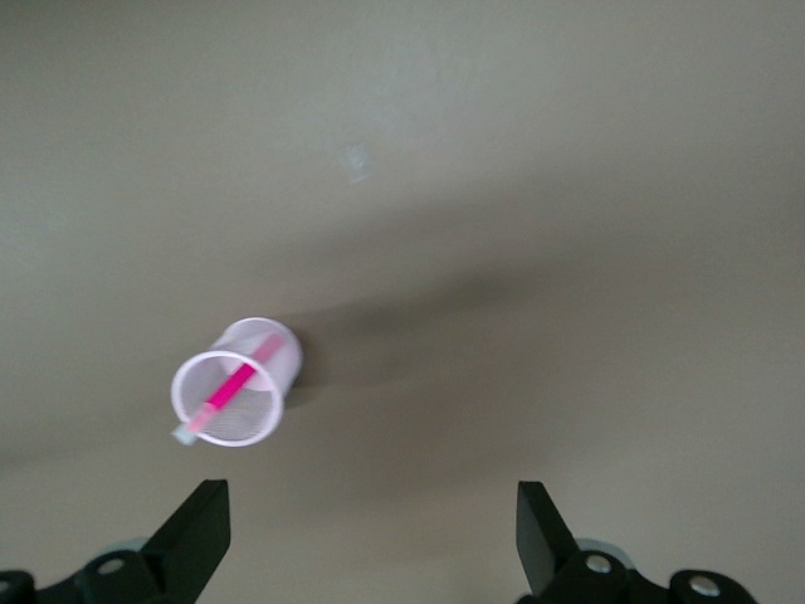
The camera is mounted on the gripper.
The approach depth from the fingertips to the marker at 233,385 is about 10 in.
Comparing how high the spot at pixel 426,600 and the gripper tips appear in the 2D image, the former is lower.
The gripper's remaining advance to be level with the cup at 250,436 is 10 in.
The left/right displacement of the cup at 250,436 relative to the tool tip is 5 in to the left.
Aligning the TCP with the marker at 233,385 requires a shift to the left.
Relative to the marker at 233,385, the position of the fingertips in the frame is lower.
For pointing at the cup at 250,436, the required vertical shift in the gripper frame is down.
